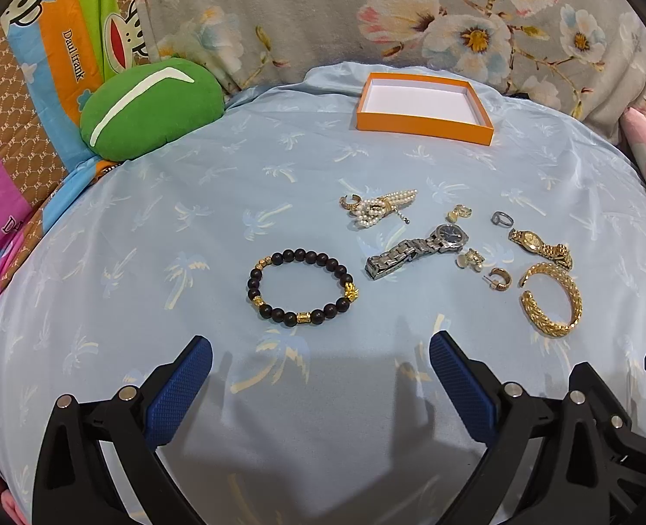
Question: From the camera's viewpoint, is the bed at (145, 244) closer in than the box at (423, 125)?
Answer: Yes

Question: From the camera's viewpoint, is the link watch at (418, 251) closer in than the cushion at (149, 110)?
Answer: Yes

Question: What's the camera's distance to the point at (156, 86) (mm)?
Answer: About 406mm

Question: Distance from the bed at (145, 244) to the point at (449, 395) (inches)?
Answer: About 10.4in

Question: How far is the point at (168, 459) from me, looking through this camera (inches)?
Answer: About 3.7in

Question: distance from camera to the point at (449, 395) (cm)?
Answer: About 8.9cm

